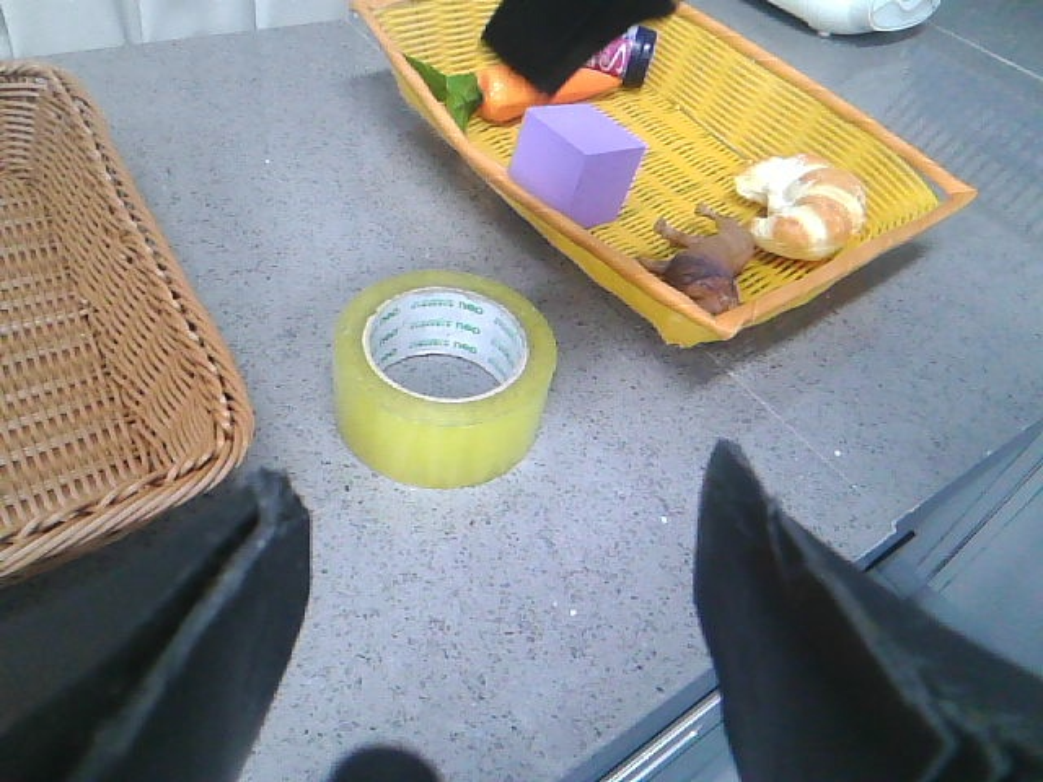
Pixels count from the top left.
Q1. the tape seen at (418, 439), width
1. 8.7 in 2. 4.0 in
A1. 2. 4.0 in

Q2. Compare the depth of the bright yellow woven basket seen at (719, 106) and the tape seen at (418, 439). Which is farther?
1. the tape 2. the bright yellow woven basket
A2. 2. the bright yellow woven basket

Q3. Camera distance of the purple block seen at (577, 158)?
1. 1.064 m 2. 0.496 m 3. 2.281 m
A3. 2. 0.496 m

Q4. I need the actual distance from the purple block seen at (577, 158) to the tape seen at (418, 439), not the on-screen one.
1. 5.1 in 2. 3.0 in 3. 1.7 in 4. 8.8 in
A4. 4. 8.8 in

